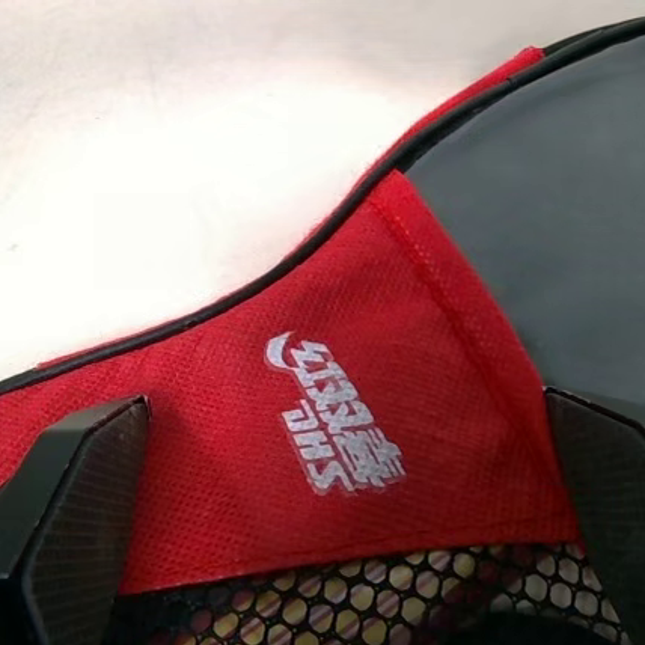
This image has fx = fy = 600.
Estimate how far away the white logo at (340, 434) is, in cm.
10.9
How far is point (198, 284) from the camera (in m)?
0.135
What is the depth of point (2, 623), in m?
0.061
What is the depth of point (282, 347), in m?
0.108
